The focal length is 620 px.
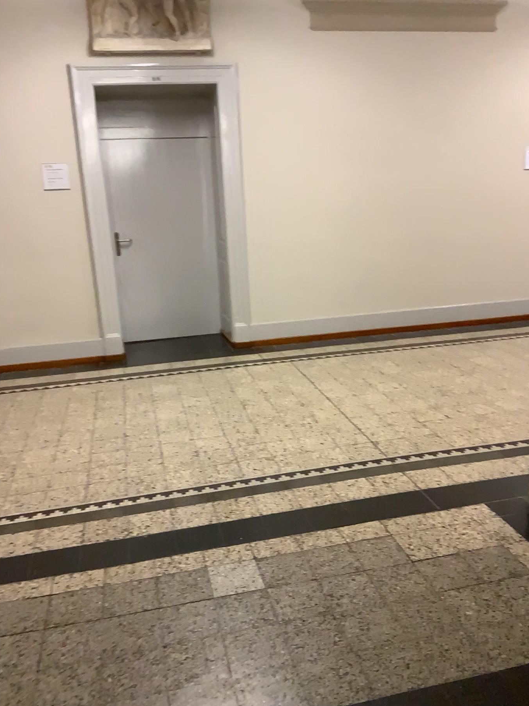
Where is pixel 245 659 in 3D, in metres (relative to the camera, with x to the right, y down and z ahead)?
(-0.06, 0.99, 2.03)

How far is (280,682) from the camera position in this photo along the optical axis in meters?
1.93

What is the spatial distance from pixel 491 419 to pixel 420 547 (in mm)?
1577

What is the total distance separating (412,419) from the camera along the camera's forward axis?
399 cm

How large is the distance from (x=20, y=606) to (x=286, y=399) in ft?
8.06

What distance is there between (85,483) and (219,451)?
77 centimetres

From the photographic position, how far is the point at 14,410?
4522 mm

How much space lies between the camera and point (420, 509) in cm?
290

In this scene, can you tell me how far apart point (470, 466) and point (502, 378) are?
1613 millimetres

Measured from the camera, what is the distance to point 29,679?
6.59 ft

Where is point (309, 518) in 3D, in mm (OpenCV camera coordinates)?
(209, 765, 2877)

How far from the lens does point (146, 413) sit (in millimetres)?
4337

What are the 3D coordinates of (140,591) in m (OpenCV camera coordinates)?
(-0.48, 0.92, 2.41)

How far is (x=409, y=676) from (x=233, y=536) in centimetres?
103

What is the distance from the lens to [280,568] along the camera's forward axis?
2509 millimetres

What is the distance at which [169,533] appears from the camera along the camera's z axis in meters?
2.81

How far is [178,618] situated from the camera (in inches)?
88.3

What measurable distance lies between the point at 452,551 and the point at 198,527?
3.65 feet
